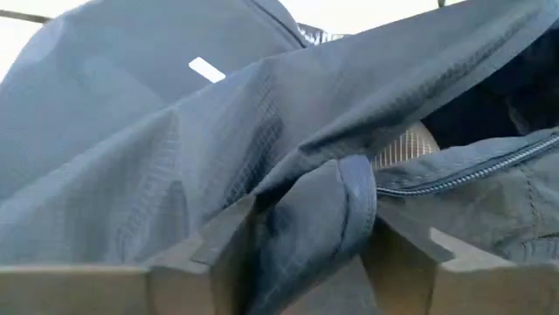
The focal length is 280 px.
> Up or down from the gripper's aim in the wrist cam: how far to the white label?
49 mm up
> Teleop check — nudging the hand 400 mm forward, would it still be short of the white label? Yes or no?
no
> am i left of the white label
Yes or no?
no
